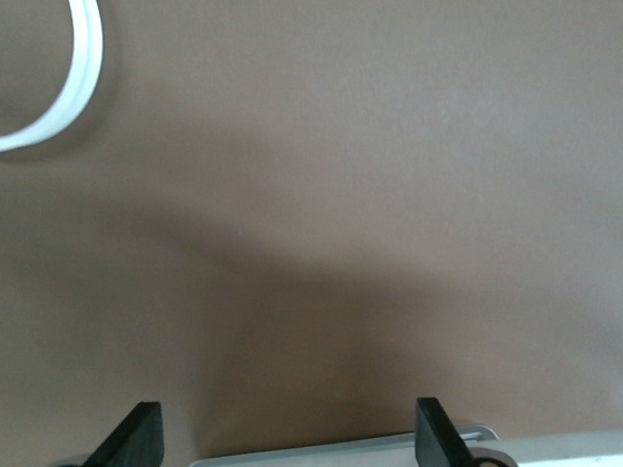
Is the separation between the spot at <309, 123> and the camera under 130 millimetres? Format: JSON Answer: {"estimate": false}
What is the distance between the camera and the spot at <444, 42>? Use millimetres. A rough figure will do. Format: JSON Answer: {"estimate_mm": 298}
I'm trying to tell which is farther from the camera, the spot at <55, 22> or the spot at <91, 397>. Format: JSON Answer: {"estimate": "spot at <91, 397>"}
Along the viewing direction, how far away is the spot at <66, 46>? Use millimetres. A rough figure will do. Format: JSON Answer: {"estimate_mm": 285}
Roughly how far is the spot at <55, 22> from the spot at <303, 237> in the actual scene? Use millimetres. A rough figure will do. Format: JSON Answer: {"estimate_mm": 216}
Has the spot at <303, 237> got more than 200 millimetres of space between it and the camera? Format: JSON Answer: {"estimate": true}
camera to the spot at <103, 126> distance pls
Use millimetres. A rough figure will do. Format: JSON Answer: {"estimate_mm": 301}
